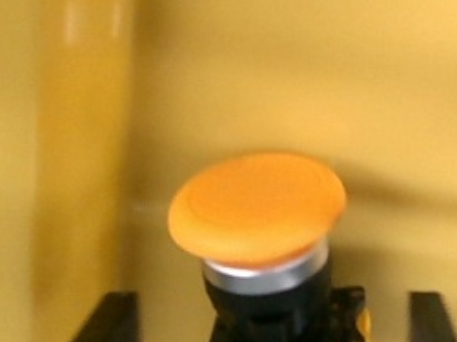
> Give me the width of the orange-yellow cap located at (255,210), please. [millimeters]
37 mm.
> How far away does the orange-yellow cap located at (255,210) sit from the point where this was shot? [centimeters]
15.1 cm.
